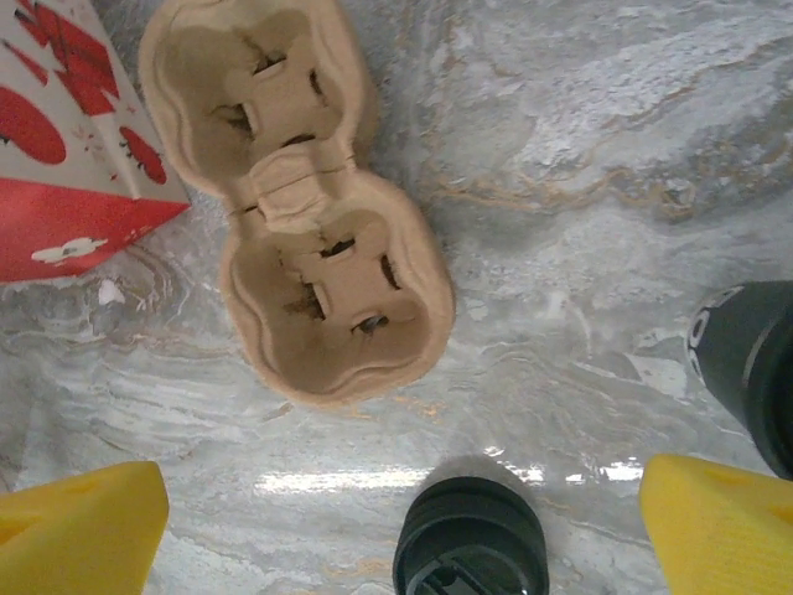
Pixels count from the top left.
**I need the brown pulp cup carrier at the black lid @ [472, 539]. Do I move it left or right in the picture?**
Right

**In terms of the image's left and right, which way does the black cup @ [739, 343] go to reach the brown pulp cup carrier?**
Left

**Up or down in the image: which way must the black lid move to reach the black cup?**
Up

**Does sliding the brown pulp cup carrier across to the black cup bring it closer to the camera or take it farther from the camera?**
Closer

**To bring the black cup over to the brown pulp cup carrier, does the robot need to move it down or up in the image?**
Up

